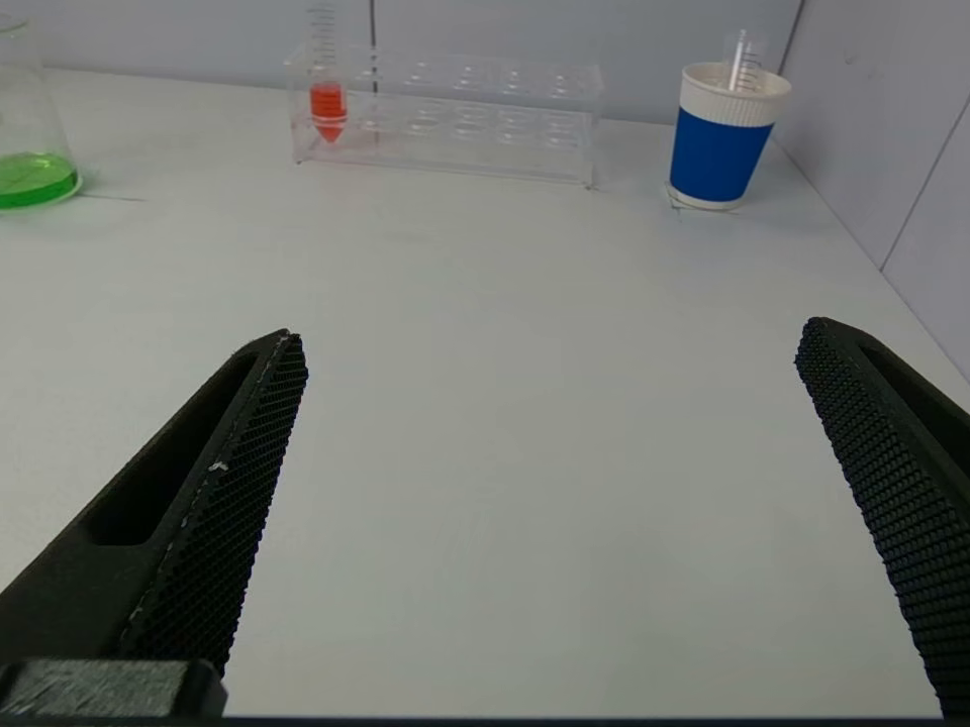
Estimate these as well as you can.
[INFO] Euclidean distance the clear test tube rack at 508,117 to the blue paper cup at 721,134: 211 millimeters.
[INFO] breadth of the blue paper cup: 62 millimeters.
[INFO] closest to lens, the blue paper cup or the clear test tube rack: The blue paper cup.
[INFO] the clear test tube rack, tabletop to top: 32 millimeters.
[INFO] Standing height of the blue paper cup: 90 millimeters.
